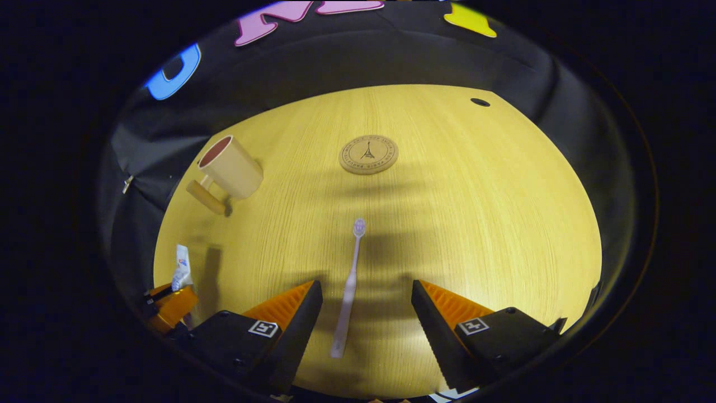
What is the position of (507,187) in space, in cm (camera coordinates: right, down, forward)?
(21.4, -3.2, 19.2)

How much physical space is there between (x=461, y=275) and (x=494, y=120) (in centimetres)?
37.9

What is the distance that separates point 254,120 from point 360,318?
672 mm

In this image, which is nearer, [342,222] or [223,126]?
[342,222]

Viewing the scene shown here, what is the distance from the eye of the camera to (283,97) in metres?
0.436

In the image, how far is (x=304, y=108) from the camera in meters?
0.429

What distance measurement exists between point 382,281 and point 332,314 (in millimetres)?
70

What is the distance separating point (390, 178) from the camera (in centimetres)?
23.9

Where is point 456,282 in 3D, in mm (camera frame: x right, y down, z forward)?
(103, 90, 153)

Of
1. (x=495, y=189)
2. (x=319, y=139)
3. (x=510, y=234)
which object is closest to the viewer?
(x=510, y=234)

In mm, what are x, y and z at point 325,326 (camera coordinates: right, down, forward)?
(-36, 150, 154)

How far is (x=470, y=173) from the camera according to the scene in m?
0.217

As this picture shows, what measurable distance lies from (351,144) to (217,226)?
30.2cm

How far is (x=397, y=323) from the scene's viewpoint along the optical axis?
0.144 meters

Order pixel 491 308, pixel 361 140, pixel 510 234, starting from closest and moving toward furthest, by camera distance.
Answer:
1. pixel 491 308
2. pixel 510 234
3. pixel 361 140

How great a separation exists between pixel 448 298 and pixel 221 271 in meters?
0.312

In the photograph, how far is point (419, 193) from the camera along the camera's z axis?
0.713 feet

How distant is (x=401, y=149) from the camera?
0.265 metres

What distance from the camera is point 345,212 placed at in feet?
0.738

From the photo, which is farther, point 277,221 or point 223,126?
point 223,126

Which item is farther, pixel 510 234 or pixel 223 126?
pixel 223 126

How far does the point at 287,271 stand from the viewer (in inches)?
7.75
